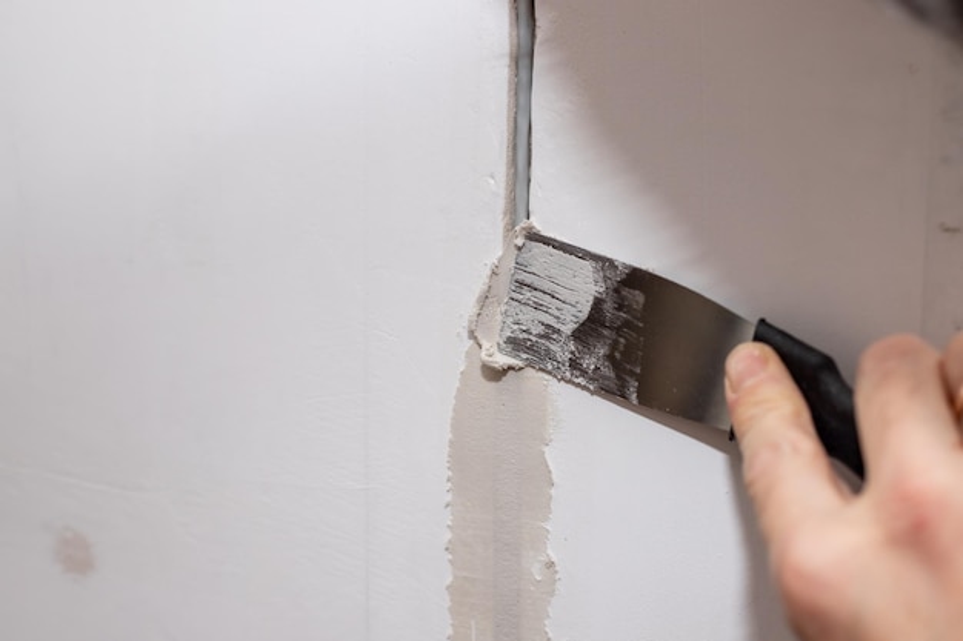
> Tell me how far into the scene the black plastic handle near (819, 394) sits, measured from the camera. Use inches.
16.7 in.
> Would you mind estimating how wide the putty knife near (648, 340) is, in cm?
It's about 4.5 cm across.
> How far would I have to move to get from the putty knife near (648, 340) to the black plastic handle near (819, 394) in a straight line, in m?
0.065 m
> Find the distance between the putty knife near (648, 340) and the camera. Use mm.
Approximately 460 mm.
